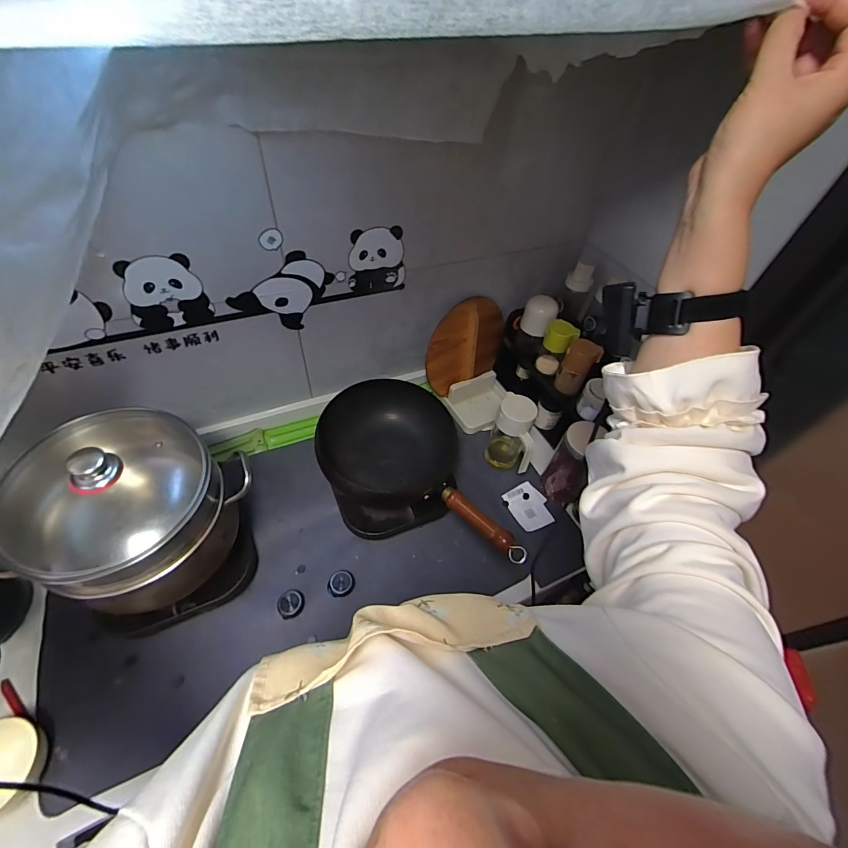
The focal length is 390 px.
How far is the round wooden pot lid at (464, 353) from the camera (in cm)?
98.4
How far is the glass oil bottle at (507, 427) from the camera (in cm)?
87.3
